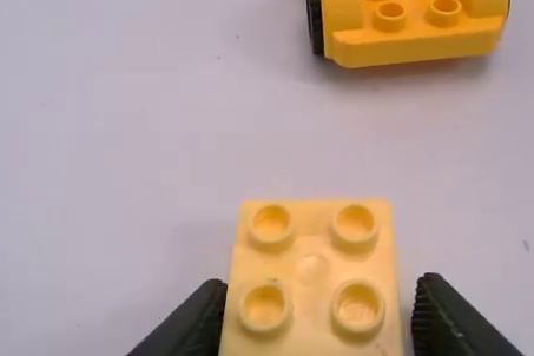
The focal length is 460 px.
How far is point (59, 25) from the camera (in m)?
0.171
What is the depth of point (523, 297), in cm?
10.2
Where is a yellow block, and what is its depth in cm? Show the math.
Position in the image: (312, 343)
Endpoints: (226, 306), (397, 306)
Apparent size = 397 - 226 = 171 px
Actual size ≈ 3.1 cm
Depth = focal length × actual size / apparent size = 460 × 3.1 / 171 = 8.3 cm
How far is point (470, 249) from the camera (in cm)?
11.0
